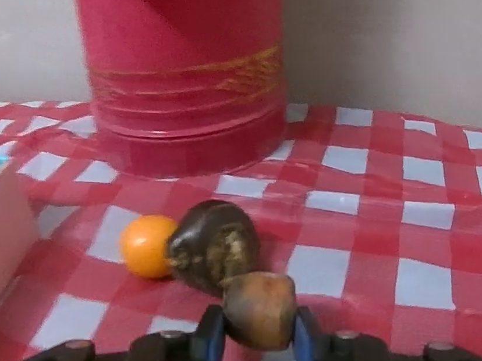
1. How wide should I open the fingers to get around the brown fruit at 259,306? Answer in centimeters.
2.2 centimetres
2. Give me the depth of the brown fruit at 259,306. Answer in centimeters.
12.8 centimetres
